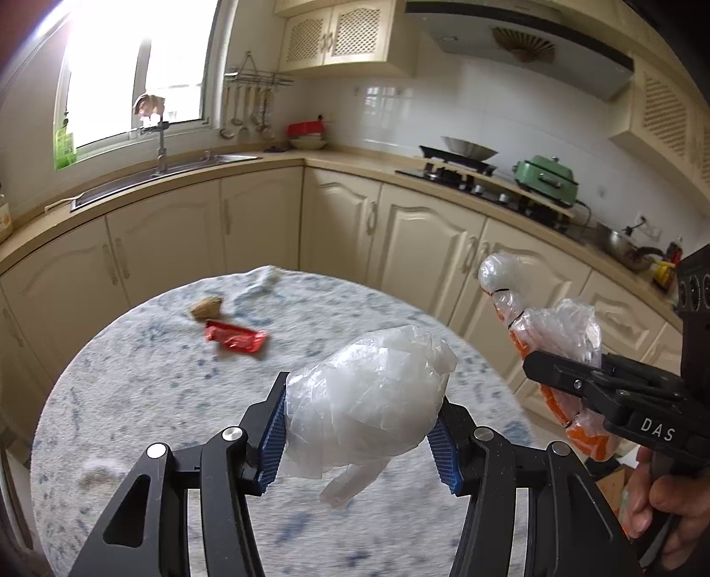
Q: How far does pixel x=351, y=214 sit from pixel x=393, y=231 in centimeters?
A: 19.4 cm
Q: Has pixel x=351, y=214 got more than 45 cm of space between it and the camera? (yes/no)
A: yes
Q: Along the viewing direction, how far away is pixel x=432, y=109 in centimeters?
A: 115.5 cm
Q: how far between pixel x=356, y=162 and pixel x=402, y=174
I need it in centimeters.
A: 25.5 cm
